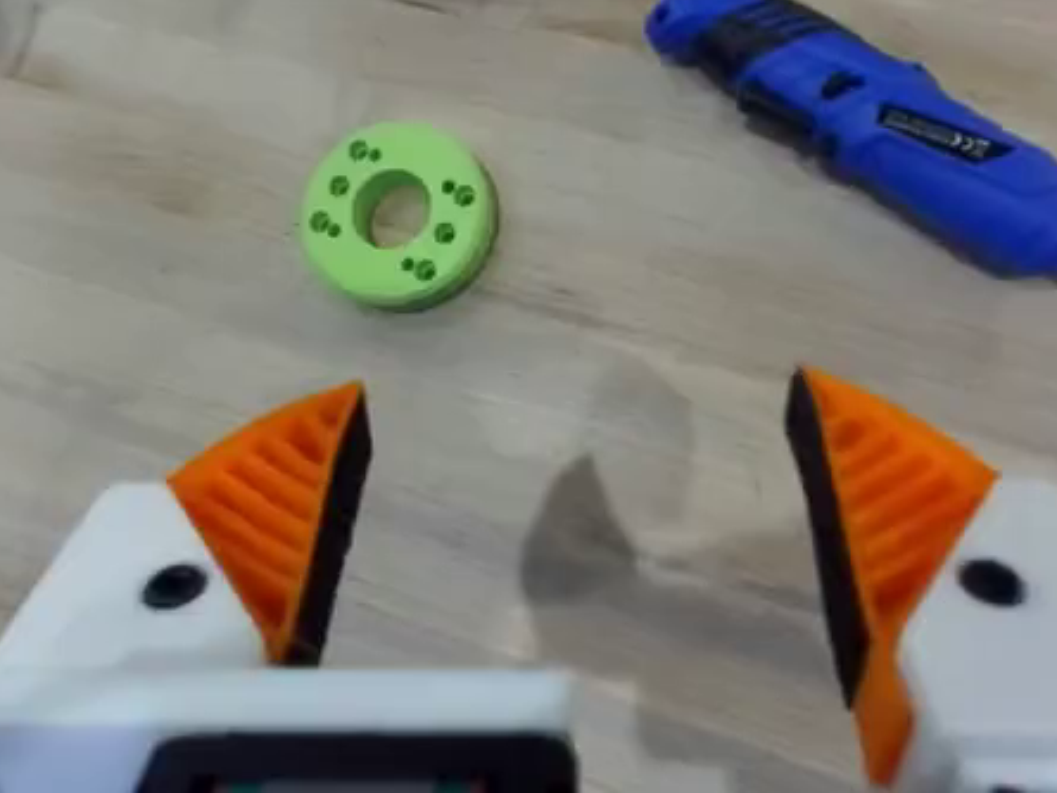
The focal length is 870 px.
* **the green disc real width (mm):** 87
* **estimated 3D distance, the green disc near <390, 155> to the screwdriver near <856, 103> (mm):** 208
